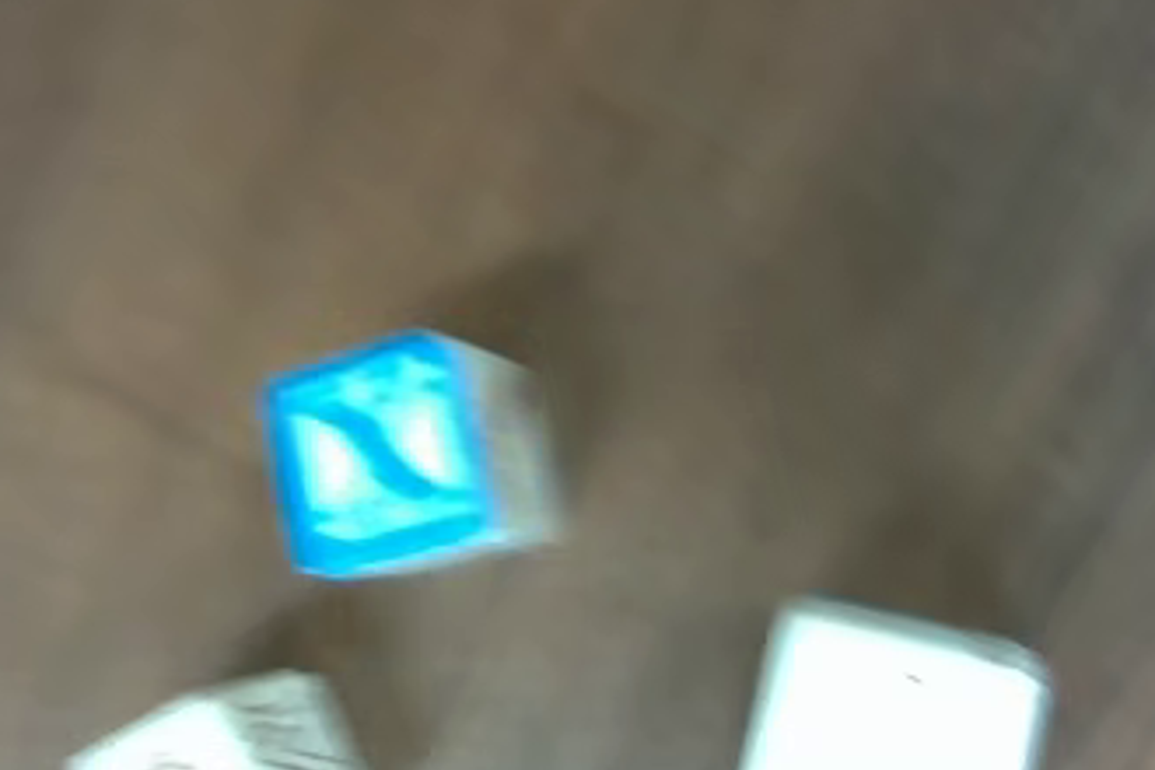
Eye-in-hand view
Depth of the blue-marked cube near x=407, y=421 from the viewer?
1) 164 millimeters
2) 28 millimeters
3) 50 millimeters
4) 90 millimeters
1
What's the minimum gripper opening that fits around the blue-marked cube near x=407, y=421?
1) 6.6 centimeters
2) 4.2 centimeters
2
